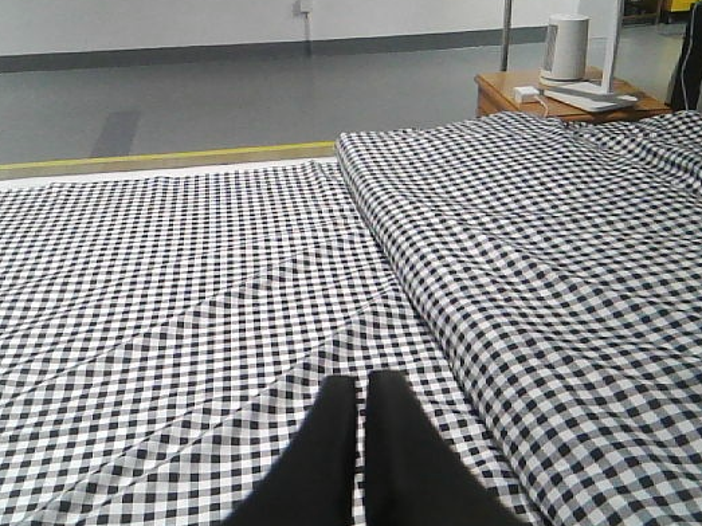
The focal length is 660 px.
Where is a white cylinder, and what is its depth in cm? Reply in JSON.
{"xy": [567, 44], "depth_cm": 193.7}
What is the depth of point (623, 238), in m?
0.93
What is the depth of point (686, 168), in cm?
123.4
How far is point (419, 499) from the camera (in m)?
0.08
